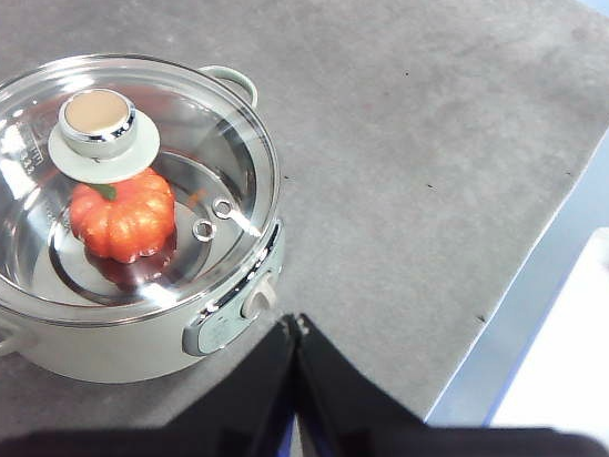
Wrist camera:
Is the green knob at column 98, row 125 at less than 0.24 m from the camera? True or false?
false
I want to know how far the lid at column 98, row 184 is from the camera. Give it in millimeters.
That's 328 mm.
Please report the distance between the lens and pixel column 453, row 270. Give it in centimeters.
Somewhere near 51.3 cm.
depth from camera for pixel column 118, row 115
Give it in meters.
It's roughly 0.319 m from the lens.
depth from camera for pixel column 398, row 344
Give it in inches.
Close to 18.3 in.
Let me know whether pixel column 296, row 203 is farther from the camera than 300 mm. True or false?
true
